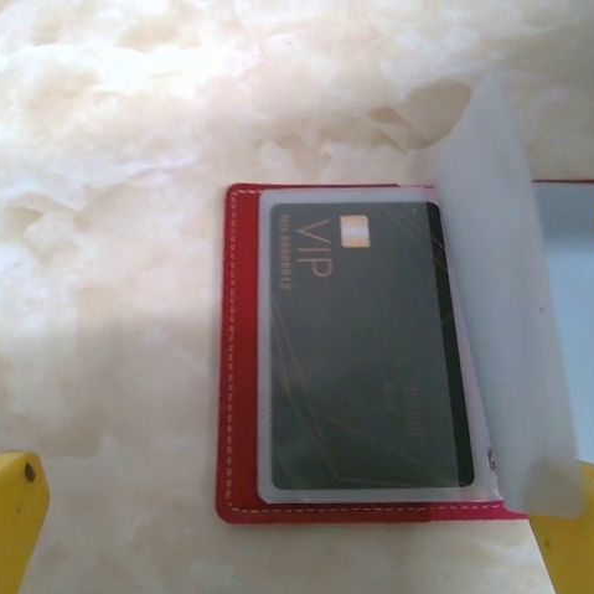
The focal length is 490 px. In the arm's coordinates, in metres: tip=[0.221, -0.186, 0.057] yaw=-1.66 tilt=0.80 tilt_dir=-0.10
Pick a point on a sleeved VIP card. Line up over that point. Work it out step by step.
Sleeved VIP card: at (363, 414)
Where the gripper would land: (285, 478)
Offset right in the image ≈ 0.022 m
Offset up in the image ≈ 0.017 m
Image right, in the arm's axes = (cos(yaw), sin(yaw)) = (cos(-1.66), sin(-1.66)) = (-0.089, -0.996)
Image up, in the arm's axes = (-sin(yaw), cos(yaw)) = (0.996, -0.089)
Move = offset right * image right + offset up * image up = 0.022 * (-0.089, -0.996) + 0.017 * (0.996, -0.089) = (0.015, -0.023) m
New position = tip + move = (0.221, -0.186) + (0.015, -0.023) = (0.236, -0.209) m
Length of the move = sqrt(0.015^2 + (-0.023)^2) = 0.027 m
Lined up already (within 0.02 m)? 0.027 >= 0.02, so no
